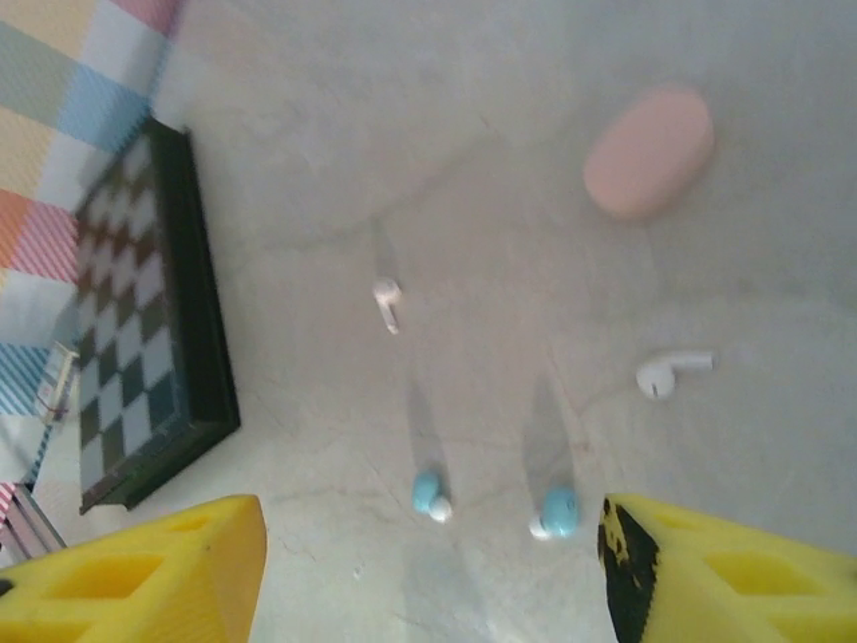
Query: Give the lateral move that would center the gripper on the small white stemmed earbud at 656,375. Use cm. Tell me briefly.
Result: Maybe 10.1 centimetres to the right.
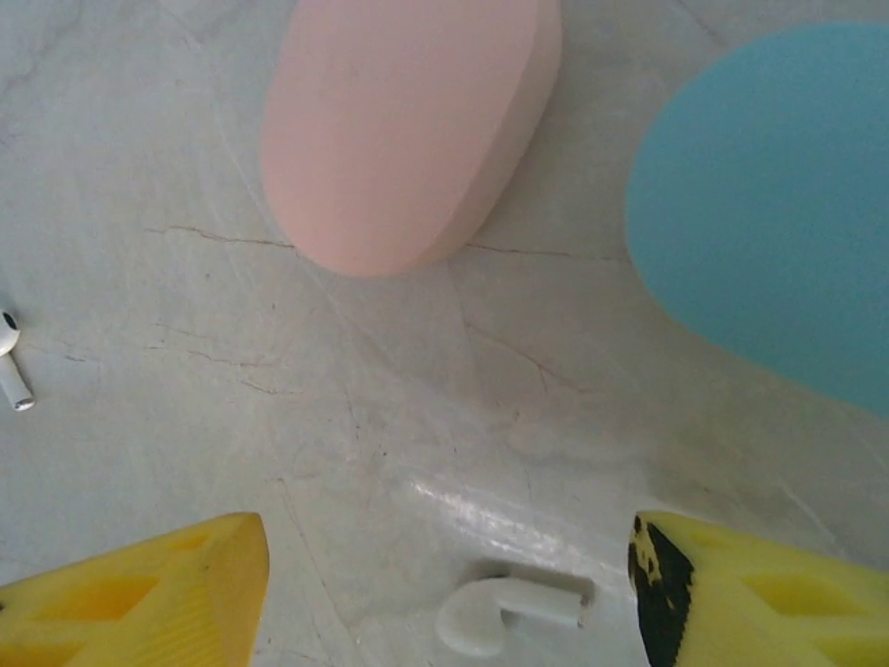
Query: Give the lateral move that would center the gripper on the pink case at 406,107. Use cm. Tell me briefly.
Result: Maybe 0.6 centimetres to the left.
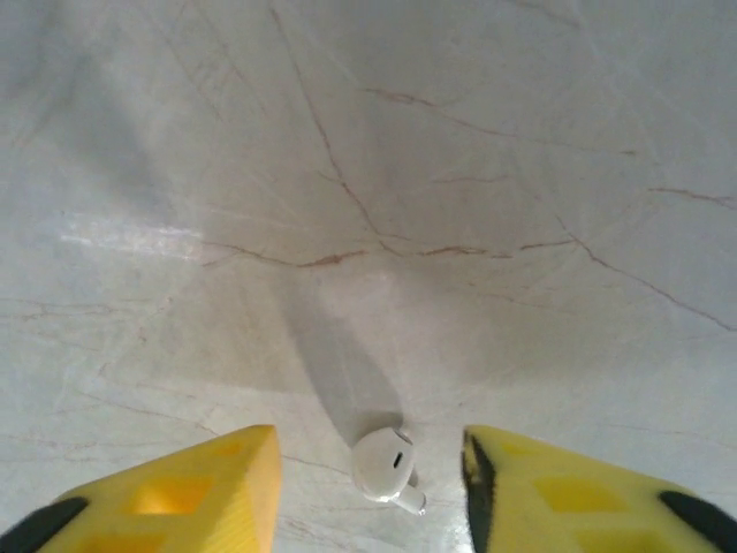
Query: Give the lateral move that would center the gripper on the white stemmed plastic earbud. Use cm. Tell me briefly.
Result: Maybe 0.4 centimetres to the right.
